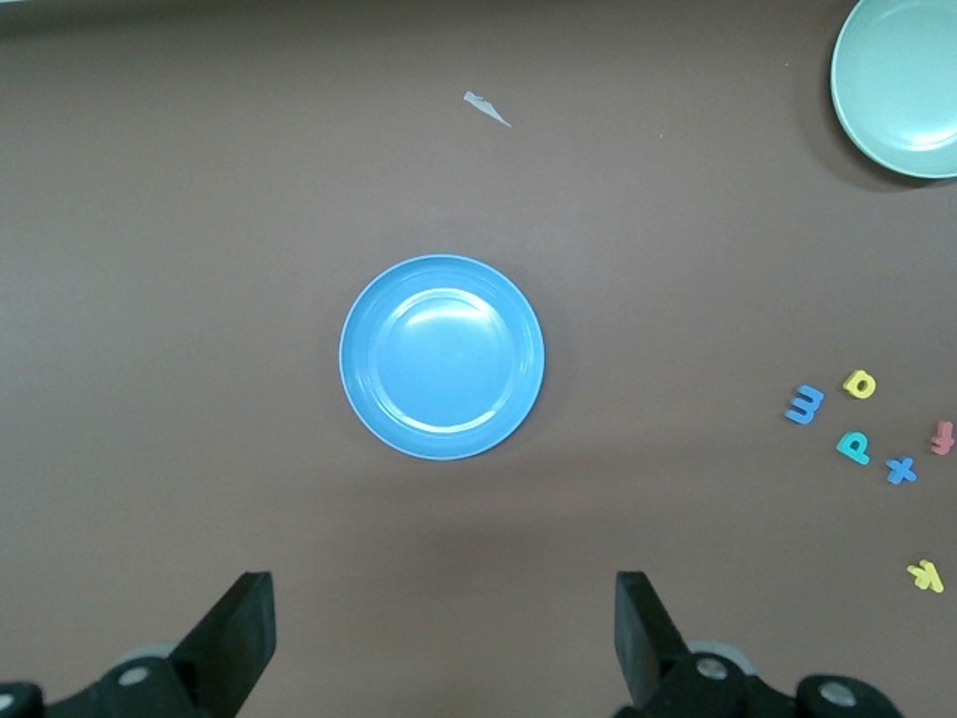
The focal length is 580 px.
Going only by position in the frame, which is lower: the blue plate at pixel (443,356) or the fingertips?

the fingertips

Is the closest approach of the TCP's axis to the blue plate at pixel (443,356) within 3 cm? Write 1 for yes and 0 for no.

0

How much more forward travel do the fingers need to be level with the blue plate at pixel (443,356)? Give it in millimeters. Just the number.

416

